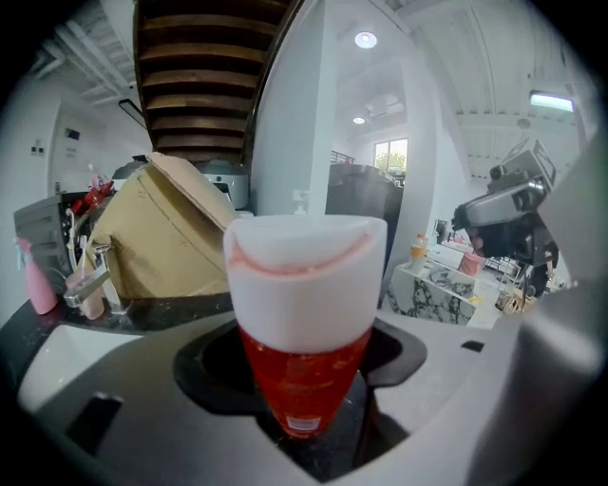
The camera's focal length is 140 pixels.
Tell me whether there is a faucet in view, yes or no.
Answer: Yes, there is a faucet at the left, by the sink.
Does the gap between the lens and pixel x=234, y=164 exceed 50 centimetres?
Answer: yes
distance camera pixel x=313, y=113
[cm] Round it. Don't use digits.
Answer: fifty-two centimetres
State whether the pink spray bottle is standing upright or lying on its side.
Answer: The pink spray bottle is standing upright.
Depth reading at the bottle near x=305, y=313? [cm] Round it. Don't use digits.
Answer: six centimetres
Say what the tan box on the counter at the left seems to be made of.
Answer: It seems to be made of cardboard.
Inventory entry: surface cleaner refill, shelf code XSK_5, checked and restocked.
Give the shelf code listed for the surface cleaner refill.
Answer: The shelf code is XSK_5.
